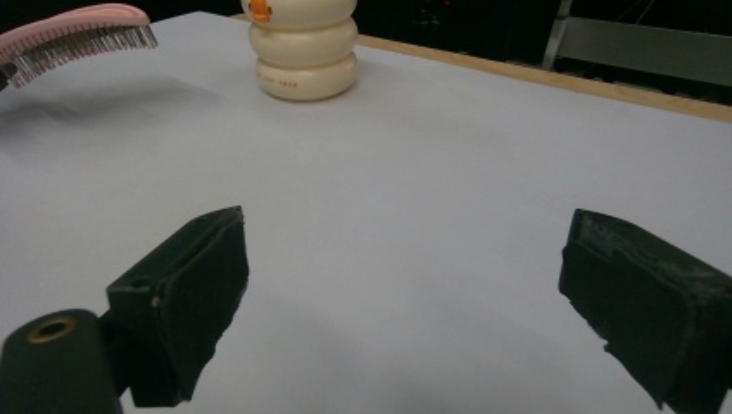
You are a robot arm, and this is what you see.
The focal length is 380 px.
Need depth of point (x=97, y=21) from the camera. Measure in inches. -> Estimated at 11.5 in.
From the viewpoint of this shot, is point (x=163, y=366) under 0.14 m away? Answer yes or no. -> yes
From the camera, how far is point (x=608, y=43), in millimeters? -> I'd say 1394 mm.
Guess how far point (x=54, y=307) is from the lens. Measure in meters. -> Looks like 0.186 m.
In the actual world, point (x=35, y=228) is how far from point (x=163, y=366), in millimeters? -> Around 238 mm.
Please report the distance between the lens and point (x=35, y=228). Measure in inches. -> 9.0 in, roughly.
